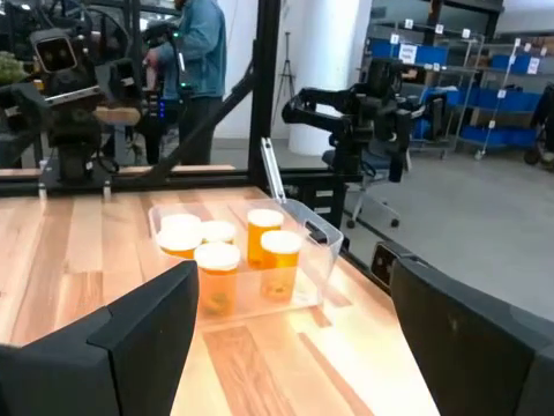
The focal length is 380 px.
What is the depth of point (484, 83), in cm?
495.5
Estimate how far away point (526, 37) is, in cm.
489.3
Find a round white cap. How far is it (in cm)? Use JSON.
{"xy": [266, 218], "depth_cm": 46.7}
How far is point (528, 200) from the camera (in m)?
3.85
